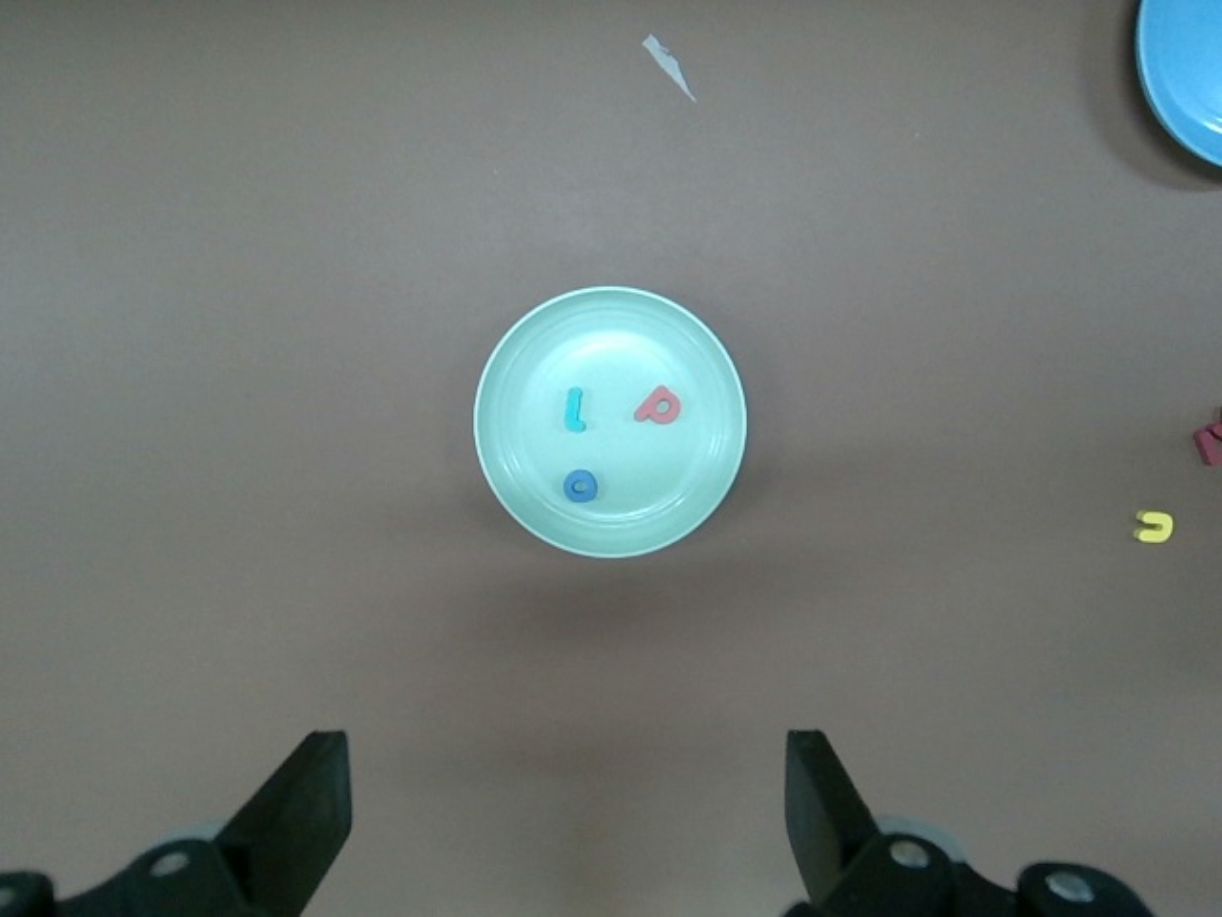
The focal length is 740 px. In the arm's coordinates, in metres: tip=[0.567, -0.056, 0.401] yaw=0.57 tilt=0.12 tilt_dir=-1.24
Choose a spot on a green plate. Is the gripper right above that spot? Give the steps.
Green plate: at (608, 400)
Where the gripper would land: (618, 441)
Gap right in the picture ≈ -0.007 m
Gap up in the picture ≈ 0.031 m
Picture right, in the arm's axes = (cos(yaw), sin(yaw)) = (cos(0.57), sin(0.57)) = (0.842, 0.540)
Picture up, in the arm's axes = (-sin(yaw), cos(yaw)) = (-0.540, 0.842)
Move = gap right · picture right + gap up · picture up = -0.007 · (0.842, 0.540) + 0.031 · (-0.540, 0.842) = (-0.023, 0.022) m
Target = tip + move = (0.567, -0.056) + (-0.023, 0.022) = (0.544, -0.034) m
Length of the move = √((-0.023)² + 0.022²) = 0.032 m
Lined up (within 0.02 m)? 0.032 ≥ 0.02, so no
